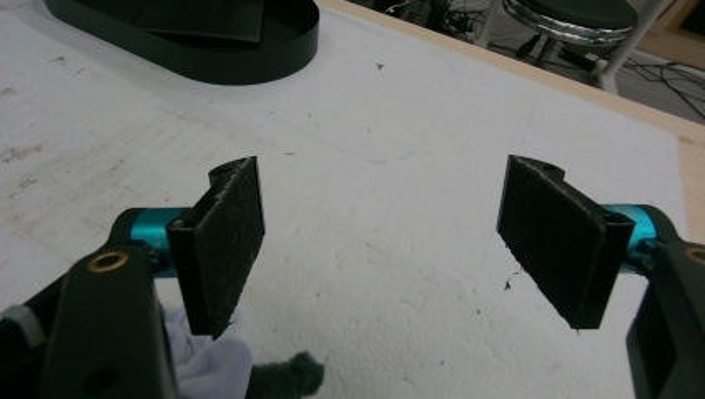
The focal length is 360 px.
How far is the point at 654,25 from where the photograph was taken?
189.3cm

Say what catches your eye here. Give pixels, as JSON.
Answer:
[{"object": "toy", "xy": [241, 369]}]

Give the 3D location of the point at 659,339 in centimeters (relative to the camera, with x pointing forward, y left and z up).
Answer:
(6.5, -5.6, -2.6)

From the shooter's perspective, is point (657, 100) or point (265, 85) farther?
point (657, 100)

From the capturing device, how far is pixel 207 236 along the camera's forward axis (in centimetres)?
7.7

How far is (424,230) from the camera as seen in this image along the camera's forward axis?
22.5cm

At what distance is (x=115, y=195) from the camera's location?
0.709ft

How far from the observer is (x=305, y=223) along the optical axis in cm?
21.8

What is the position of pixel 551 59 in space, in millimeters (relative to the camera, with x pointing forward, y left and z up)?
(1777, -986, 694)

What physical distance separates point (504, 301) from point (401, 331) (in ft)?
0.206

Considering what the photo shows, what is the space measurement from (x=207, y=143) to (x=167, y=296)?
113mm

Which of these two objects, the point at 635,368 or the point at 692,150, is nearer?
the point at 635,368

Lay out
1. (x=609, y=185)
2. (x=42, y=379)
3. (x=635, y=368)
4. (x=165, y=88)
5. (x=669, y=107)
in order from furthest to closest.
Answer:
(x=669, y=107)
(x=165, y=88)
(x=609, y=185)
(x=635, y=368)
(x=42, y=379)

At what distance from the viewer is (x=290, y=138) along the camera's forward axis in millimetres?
265

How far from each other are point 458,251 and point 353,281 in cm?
6.8

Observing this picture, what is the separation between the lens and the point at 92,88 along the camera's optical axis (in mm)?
279

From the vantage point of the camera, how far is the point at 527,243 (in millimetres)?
99

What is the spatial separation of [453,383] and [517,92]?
0.277 m
